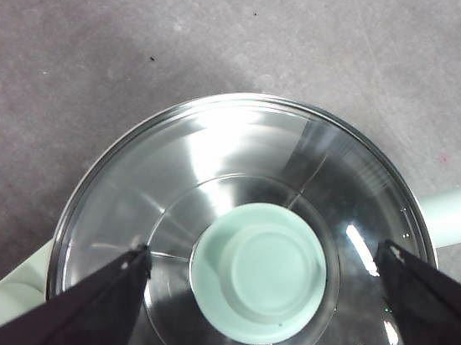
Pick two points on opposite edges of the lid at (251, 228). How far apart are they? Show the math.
Actual span ≈ 15.6 cm
Edges: (58, 225), (425, 231)
Apparent span = sqrt((425 - 58)^2 + (231 - 225)^2) = 367 px
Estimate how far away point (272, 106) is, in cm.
17.7
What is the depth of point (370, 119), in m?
0.346
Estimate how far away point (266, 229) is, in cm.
12.3
